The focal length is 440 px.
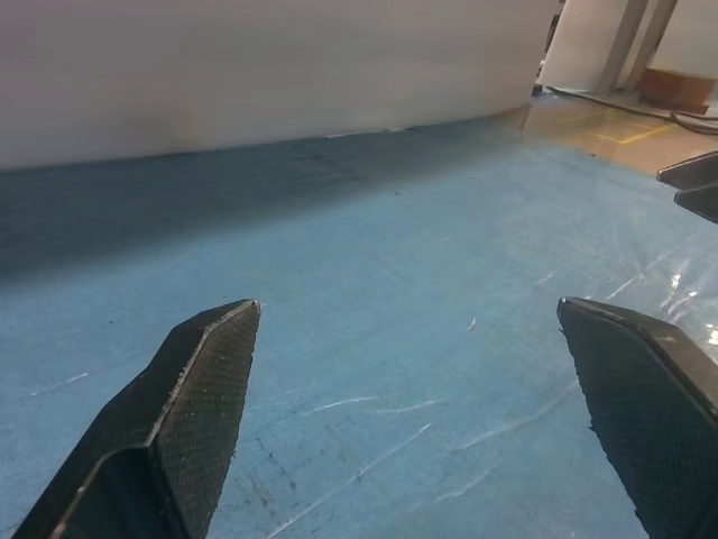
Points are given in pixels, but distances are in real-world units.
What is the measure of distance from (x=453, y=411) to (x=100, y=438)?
17.9 centimetres

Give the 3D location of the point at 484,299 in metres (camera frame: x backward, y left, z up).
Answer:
(-0.296, -0.080, -0.017)

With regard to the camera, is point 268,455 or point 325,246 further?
point 325,246

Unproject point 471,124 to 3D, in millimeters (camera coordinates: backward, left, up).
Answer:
(-703, -172, 239)

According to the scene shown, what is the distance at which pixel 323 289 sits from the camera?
29.1 cm

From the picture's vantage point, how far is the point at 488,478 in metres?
0.186

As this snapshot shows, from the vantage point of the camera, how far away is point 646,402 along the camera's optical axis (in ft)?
0.239

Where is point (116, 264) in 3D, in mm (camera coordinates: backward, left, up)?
(-294, 166, 7)

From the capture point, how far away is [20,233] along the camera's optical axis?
12.49 inches

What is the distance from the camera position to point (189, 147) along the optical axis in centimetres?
46.8

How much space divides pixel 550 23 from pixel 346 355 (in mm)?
808

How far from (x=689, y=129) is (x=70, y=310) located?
977 millimetres

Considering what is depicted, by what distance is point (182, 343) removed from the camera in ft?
0.255

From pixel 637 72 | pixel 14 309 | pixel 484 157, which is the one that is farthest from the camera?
pixel 637 72

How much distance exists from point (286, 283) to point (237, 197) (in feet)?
0.475

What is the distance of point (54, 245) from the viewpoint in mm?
307

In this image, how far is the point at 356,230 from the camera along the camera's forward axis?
36.3 centimetres

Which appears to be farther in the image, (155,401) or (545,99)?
(545,99)

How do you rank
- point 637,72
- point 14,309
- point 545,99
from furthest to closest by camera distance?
point 637,72
point 545,99
point 14,309

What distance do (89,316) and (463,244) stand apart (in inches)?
10.44

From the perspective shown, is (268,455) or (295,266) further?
(295,266)

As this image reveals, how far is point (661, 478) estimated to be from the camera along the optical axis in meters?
0.070
